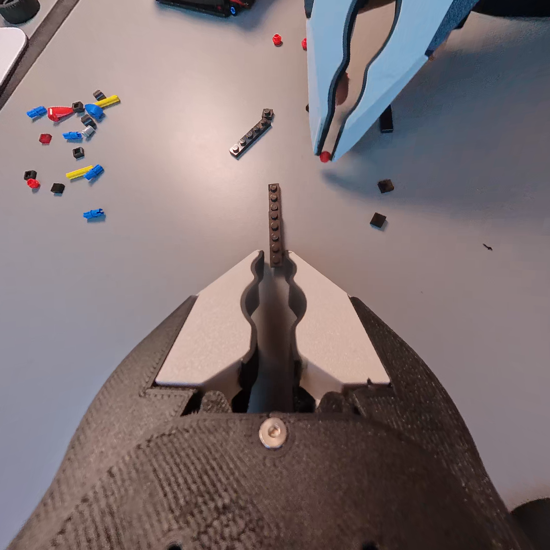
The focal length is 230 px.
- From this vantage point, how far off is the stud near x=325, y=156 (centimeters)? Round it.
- About 16 centimeters.
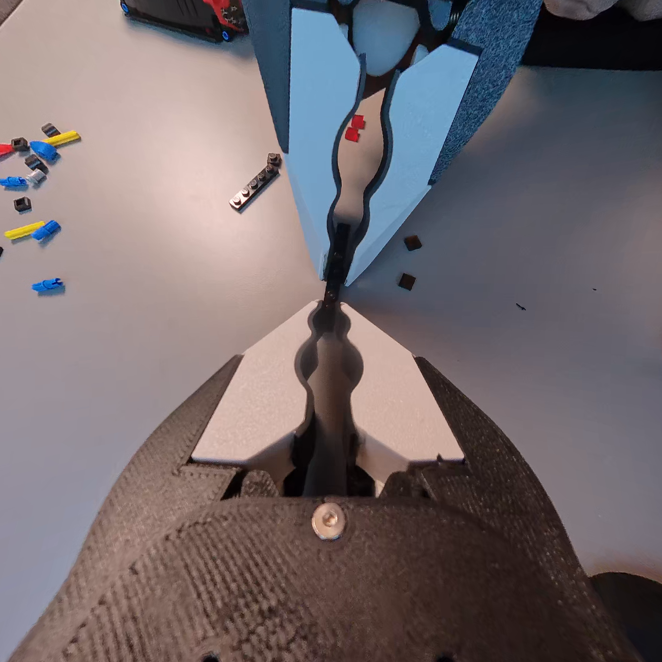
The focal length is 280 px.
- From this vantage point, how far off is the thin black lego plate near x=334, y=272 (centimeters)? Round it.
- About 16 centimeters.
